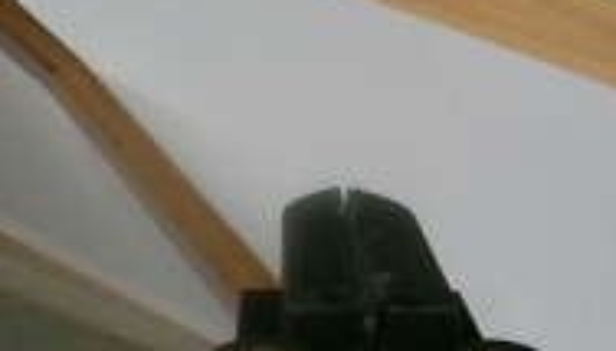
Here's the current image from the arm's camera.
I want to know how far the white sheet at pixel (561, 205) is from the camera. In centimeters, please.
27.8 centimeters
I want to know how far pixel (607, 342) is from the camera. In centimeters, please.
23.7 centimeters
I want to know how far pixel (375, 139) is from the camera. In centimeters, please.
30.7 centimeters
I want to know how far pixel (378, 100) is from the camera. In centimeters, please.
32.4 centimeters
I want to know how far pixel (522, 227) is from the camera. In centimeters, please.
27.1 centimeters
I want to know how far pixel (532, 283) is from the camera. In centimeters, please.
25.3 centimeters
